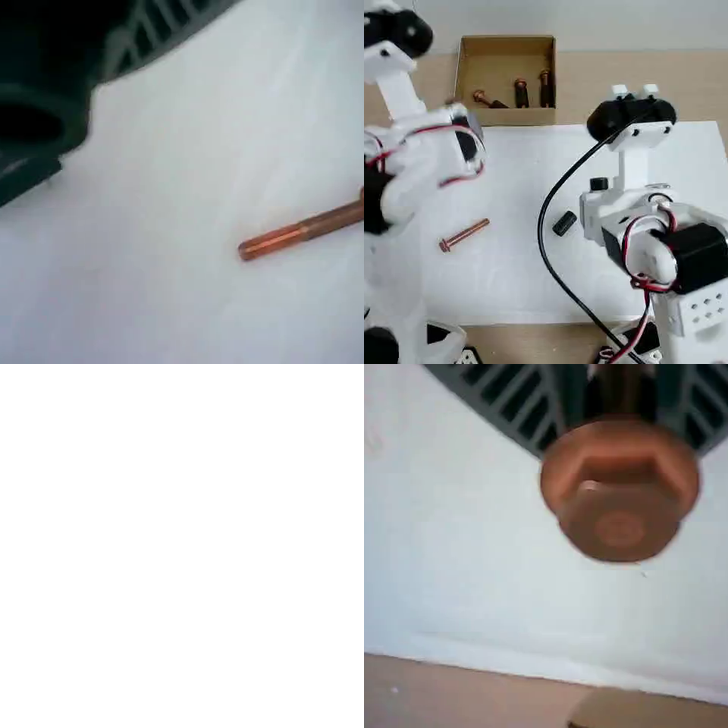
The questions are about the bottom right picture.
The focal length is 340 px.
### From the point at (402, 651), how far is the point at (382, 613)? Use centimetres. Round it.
4 centimetres

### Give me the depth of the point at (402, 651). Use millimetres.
301 millimetres

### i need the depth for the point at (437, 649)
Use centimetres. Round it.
31 centimetres

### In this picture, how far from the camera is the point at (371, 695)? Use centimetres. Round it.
28 centimetres

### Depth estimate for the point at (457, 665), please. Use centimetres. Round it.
32 centimetres

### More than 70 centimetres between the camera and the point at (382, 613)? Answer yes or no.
No

